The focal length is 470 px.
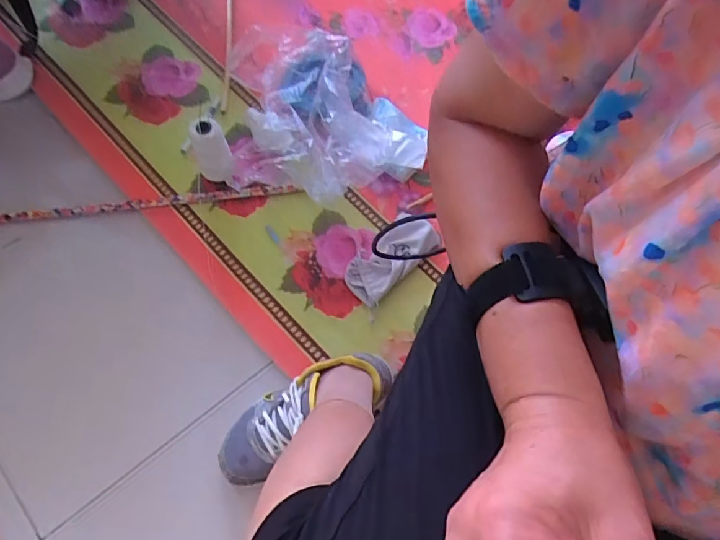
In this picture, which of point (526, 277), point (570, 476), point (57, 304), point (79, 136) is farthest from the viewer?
point (79, 136)

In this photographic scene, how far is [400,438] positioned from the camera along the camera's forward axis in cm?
29.6

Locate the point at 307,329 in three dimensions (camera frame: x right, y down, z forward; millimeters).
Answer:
(-79, 88, 701)

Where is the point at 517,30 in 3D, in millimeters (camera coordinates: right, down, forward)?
(76, -115, 227)

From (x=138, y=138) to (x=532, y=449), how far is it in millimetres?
789

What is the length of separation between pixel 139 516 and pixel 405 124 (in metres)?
0.712

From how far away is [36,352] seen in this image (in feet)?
2.088

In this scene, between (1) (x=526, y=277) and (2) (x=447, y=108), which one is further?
(2) (x=447, y=108)

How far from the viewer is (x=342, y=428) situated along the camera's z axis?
1.281ft

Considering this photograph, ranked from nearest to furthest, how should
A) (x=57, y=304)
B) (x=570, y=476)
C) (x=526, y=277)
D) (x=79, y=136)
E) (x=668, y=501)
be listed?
(x=570, y=476), (x=526, y=277), (x=668, y=501), (x=57, y=304), (x=79, y=136)

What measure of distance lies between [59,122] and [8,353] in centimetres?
41.6

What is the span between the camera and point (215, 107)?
826 mm

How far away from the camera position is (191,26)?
2.955 ft

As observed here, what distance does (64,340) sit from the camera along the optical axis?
2.103 feet

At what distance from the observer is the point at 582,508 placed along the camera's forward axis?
0.187 m

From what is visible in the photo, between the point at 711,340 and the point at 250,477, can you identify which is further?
the point at 250,477

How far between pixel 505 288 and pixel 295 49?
2.293ft

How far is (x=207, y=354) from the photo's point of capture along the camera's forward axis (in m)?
0.659

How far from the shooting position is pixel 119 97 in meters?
0.816

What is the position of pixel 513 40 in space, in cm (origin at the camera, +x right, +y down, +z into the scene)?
(7.5, -11.3, 23.2)

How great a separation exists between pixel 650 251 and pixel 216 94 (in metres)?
0.800

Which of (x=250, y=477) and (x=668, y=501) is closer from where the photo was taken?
(x=668, y=501)

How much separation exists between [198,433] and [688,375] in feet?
1.916
